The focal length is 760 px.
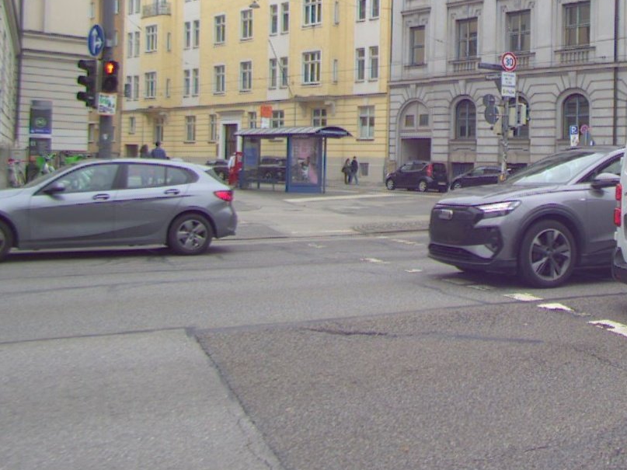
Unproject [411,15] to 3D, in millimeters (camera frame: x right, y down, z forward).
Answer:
(5910, -12952, 46197)

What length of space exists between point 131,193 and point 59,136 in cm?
2786

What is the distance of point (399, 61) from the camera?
155 ft

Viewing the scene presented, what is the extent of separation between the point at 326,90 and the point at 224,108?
12.9 m

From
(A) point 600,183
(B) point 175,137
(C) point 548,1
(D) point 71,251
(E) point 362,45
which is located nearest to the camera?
(A) point 600,183

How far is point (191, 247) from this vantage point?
42.7 feet

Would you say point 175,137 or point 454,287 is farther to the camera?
point 175,137

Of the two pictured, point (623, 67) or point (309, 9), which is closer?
point (623, 67)

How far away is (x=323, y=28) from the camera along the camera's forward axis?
51491 millimetres

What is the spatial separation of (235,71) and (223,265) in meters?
52.1

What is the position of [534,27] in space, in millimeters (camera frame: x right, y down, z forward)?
(11572, -10564, 38704)

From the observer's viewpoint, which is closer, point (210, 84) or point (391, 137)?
point (391, 137)

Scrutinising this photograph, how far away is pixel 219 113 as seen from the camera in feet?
206

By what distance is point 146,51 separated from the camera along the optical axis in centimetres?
6933

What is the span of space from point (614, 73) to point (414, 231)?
24210 millimetres

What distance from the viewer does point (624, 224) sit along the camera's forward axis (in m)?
5.85

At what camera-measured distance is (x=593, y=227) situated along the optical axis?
6.25 meters

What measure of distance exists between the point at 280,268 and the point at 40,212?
4.06m

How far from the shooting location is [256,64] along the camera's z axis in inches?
2319

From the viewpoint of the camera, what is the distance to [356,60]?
5103 cm

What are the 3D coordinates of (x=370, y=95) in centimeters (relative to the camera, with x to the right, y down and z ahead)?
(366, -869, 4957)

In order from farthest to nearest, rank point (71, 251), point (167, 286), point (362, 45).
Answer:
point (362, 45), point (71, 251), point (167, 286)

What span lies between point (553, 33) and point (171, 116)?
3885 centimetres
